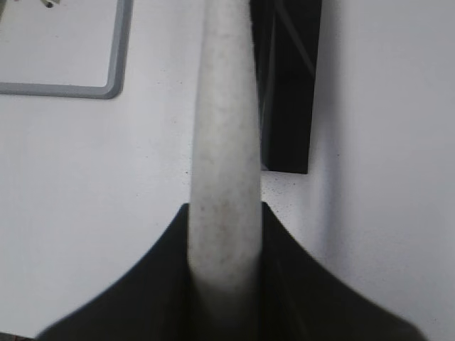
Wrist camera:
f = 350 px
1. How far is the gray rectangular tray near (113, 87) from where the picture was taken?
30.4cm
